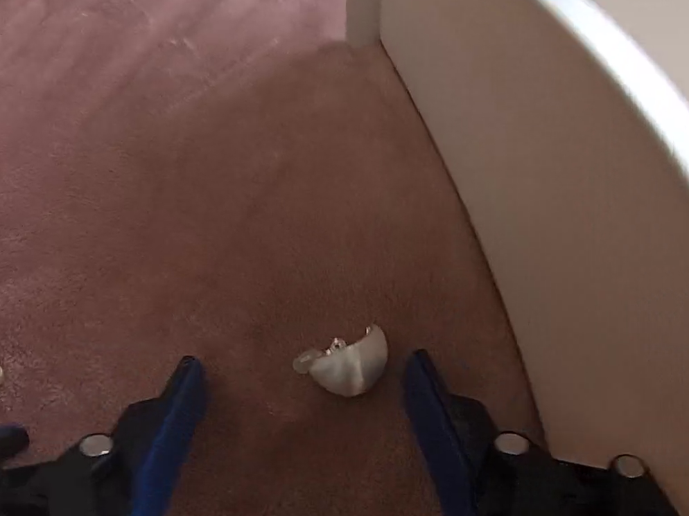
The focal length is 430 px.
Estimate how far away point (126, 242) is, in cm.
14.9
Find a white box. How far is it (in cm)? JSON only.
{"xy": [620, 151], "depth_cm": 6.1}
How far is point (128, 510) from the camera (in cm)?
6.2
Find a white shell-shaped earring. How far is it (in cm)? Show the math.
Location: (351, 359)
Edges: (312, 380), (387, 352)
Size in pixels = sqrt((387 - 312)**2 + (380 - 352)**2) = 80 px
Actual size ~ 2.4 cm
Depth = focal length * actual size / size in pixels = 430 * 2.4 / 80 = 12.9 cm
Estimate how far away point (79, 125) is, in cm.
18.2
